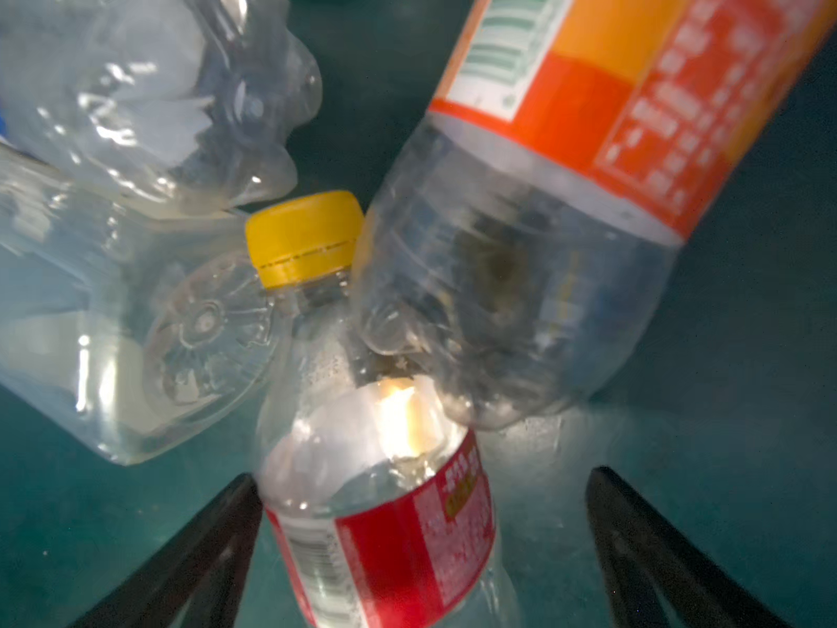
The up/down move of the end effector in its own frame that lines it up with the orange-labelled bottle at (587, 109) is 0.087 m up.
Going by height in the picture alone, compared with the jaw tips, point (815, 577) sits lower.
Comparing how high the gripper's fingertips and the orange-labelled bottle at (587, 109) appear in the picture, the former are lower.
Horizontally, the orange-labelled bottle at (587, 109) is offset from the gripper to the right.
